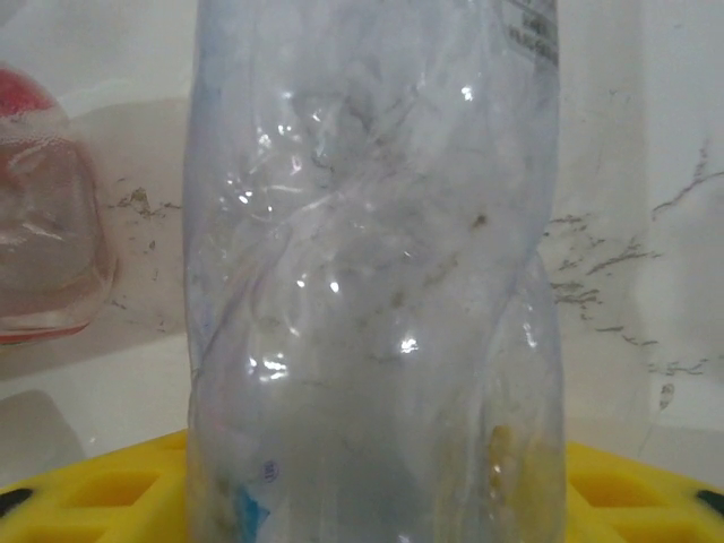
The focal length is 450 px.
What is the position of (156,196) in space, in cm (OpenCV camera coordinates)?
(-5.1, -2.0, 11.0)

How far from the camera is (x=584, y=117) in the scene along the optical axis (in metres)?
0.10

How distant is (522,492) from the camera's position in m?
0.07

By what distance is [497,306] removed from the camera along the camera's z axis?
91 mm

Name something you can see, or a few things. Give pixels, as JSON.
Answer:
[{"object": "crumpled clear bottle", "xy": [373, 283]}]

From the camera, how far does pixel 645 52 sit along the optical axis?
0.311 feet

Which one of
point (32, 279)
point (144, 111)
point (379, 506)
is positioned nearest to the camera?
point (379, 506)

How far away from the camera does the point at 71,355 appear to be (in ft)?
0.36

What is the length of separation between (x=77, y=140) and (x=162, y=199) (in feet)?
0.08

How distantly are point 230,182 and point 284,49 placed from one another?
0.04 meters

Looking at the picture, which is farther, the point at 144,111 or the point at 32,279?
the point at 144,111

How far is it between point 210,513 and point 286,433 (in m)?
0.02

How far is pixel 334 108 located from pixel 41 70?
0.08 metres

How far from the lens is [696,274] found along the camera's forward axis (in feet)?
0.30

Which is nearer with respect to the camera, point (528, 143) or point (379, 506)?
point (379, 506)

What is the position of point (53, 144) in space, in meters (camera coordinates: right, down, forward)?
(-0.069, -0.029, 0.098)

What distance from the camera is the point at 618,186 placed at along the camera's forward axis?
9.4 centimetres

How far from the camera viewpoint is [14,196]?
0.08 m
